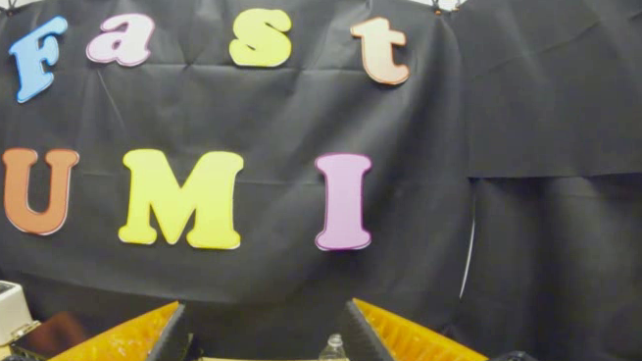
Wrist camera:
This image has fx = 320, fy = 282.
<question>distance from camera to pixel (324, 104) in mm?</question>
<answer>849 mm</answer>
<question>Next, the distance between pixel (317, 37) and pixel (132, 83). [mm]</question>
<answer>573 mm</answer>
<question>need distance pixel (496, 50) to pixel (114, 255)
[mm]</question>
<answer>1324 mm</answer>
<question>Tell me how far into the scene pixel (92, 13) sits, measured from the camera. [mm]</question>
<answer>704 mm</answer>
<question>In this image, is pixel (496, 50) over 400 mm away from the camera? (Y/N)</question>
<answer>Y</answer>
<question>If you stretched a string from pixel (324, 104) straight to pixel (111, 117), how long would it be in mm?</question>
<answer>609 mm</answer>
